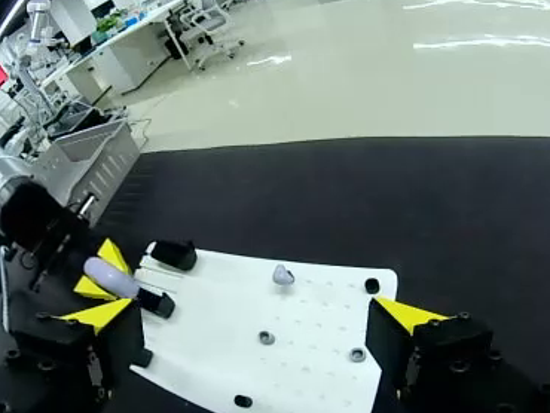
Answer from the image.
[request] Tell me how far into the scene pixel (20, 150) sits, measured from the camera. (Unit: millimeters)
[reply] About 1603 mm.
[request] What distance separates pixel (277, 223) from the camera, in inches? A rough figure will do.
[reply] Approximately 14 in.
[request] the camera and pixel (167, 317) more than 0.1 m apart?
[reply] Yes.
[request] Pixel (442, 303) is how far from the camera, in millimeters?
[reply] The depth is 228 mm.
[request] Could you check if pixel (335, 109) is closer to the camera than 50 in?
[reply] No.
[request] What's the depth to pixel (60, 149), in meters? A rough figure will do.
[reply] It's 0.68 m away.
